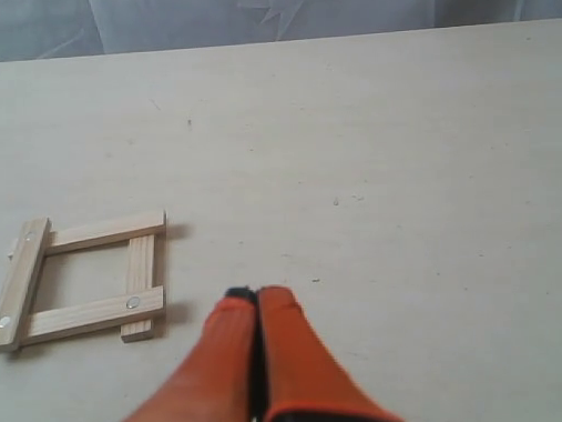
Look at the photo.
Question: How far does the spot at pixel (230, 52) lie from the point of view of this shot?
Answer: 643 millimetres

Question: Tell me the distance from the camera to the spot at pixel (70, 390).
Answer: 308 millimetres

Question: Is the spot at pixel (146, 393) set back farther from the camera than the spot at pixel (243, 232)?
Answer: no

